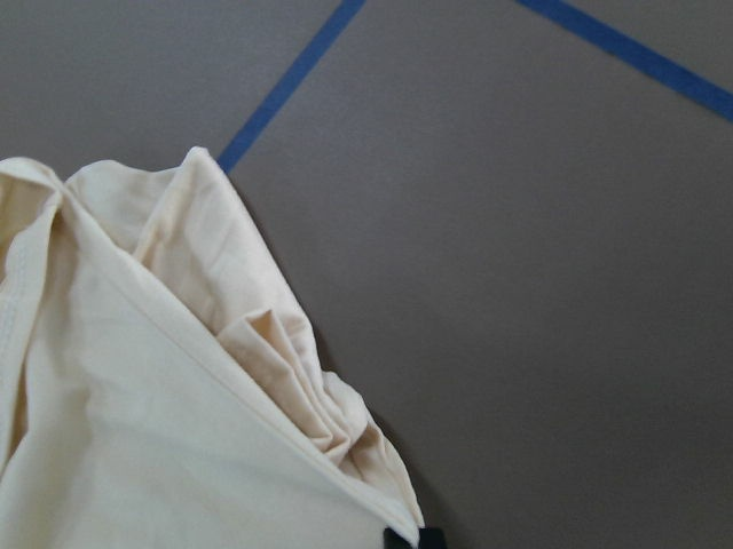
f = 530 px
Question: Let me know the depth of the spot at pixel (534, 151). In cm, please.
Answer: about 21.7 centimetres

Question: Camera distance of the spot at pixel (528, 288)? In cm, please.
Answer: about 20.9 centimetres

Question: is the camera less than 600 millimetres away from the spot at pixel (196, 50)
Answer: yes

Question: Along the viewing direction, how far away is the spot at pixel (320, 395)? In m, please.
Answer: about 0.212 metres

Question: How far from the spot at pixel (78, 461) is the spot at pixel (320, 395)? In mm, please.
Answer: about 111 millimetres

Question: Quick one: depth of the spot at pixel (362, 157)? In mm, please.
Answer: about 235 millimetres

